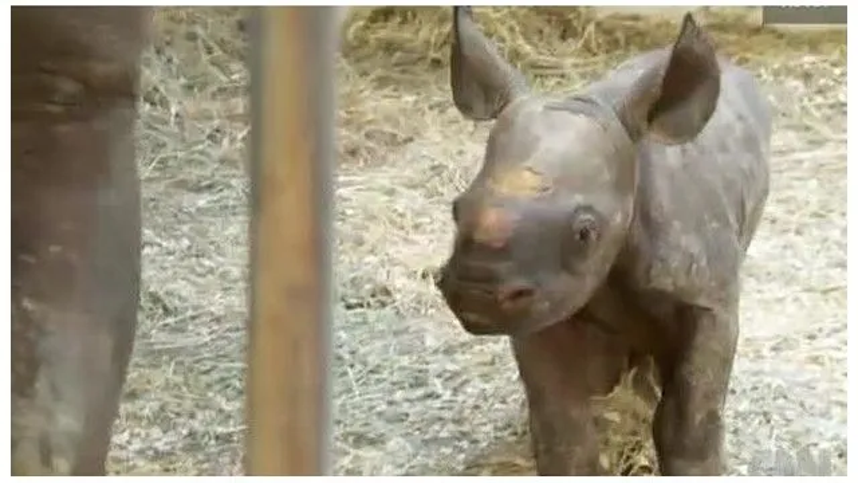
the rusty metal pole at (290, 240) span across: 0.08 m.
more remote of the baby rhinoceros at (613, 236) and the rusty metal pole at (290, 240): The baby rhinoceros.
